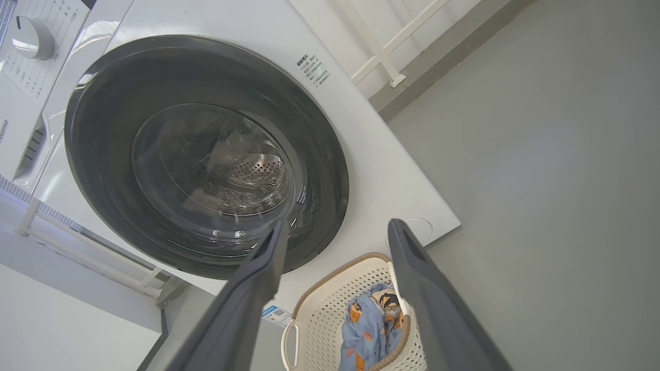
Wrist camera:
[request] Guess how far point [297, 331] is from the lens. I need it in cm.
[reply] Approx. 54 cm
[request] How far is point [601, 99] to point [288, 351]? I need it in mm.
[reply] Approx. 829 mm
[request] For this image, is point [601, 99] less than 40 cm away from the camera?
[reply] Nope
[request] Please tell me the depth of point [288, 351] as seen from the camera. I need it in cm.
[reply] Approx. 51 cm
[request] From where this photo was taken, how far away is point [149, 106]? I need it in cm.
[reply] Approx. 37 cm
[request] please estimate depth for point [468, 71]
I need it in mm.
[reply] Approx. 945 mm
